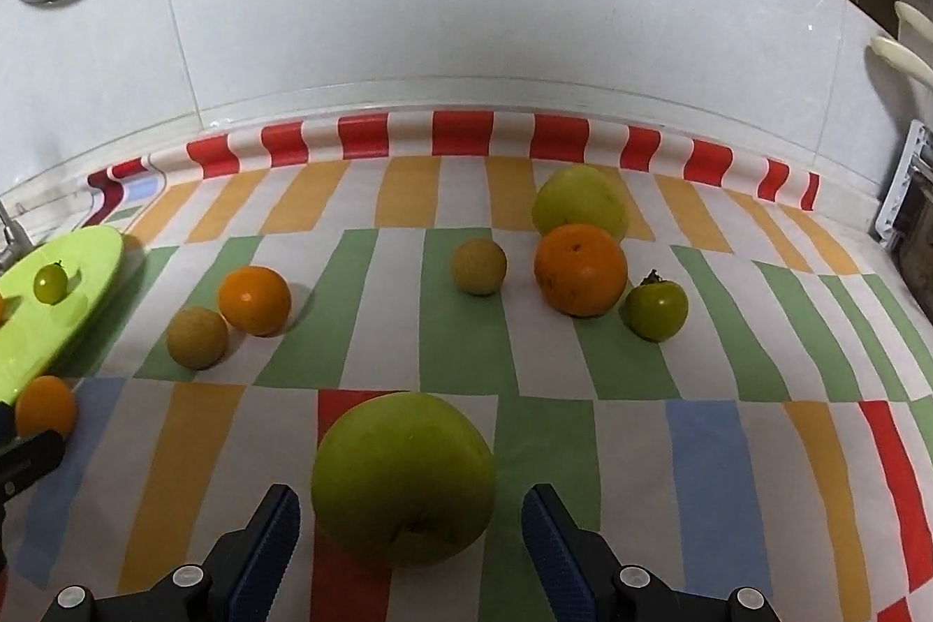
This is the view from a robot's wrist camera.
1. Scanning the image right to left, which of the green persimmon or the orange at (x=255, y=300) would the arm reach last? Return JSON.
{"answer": "the orange"}
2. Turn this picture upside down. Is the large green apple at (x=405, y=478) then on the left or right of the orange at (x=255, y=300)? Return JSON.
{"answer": "left"}
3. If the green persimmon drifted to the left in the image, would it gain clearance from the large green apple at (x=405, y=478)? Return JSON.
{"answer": "no"}
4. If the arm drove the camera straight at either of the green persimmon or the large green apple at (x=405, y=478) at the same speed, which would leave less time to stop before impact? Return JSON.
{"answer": "the large green apple"}
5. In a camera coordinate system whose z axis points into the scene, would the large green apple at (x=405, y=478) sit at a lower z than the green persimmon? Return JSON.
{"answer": "yes"}
